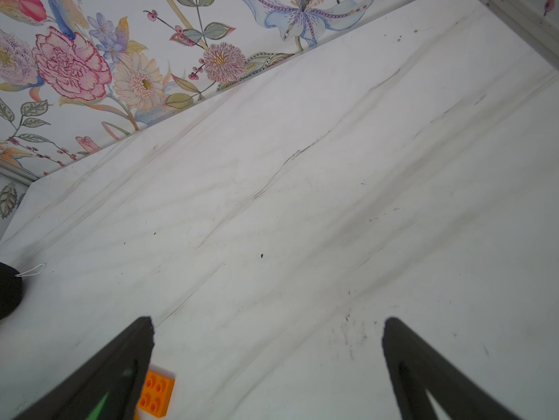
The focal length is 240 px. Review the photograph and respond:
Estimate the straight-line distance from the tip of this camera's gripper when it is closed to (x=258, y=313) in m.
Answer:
0.18

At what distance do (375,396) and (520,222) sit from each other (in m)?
0.19

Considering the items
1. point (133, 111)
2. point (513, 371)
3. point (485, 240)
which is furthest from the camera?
point (133, 111)

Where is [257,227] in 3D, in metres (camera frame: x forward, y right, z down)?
(0.315, -0.031, 0.021)

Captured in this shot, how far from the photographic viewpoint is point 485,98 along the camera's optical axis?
0.908 feet

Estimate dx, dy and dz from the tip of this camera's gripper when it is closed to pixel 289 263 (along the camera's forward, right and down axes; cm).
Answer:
(18.2, 1.5, 1.1)

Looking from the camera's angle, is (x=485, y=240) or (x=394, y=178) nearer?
(x=485, y=240)

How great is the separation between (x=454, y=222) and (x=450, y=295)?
0.212ft

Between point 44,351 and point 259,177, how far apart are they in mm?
425

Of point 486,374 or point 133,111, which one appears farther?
point 133,111

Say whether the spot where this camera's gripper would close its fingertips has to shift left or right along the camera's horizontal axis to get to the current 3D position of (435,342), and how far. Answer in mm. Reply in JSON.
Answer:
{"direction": "right", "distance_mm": 134}

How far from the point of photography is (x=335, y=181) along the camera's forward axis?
0.30m

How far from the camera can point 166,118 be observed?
562 mm

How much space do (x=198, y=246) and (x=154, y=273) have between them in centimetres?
7.9

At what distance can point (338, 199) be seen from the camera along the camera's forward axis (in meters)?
0.29

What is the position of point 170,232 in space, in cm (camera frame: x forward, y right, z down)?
(36.9, -17.6, 3.4)

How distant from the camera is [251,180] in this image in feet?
1.16

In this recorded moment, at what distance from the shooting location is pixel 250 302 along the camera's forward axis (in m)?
0.28

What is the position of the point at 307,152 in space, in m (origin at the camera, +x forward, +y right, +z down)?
(0.337, 0.040, -0.077)

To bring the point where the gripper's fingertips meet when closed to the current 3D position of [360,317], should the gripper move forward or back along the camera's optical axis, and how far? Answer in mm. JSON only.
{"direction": "forward", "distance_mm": 135}

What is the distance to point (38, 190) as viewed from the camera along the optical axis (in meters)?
0.62

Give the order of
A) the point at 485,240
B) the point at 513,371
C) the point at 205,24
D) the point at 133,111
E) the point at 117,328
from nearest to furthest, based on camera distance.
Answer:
the point at 513,371, the point at 485,240, the point at 117,328, the point at 205,24, the point at 133,111

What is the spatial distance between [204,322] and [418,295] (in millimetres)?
234

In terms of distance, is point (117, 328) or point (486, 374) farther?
point (117, 328)

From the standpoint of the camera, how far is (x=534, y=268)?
20.4 centimetres

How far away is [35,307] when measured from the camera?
41.1 centimetres

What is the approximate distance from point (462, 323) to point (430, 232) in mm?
76
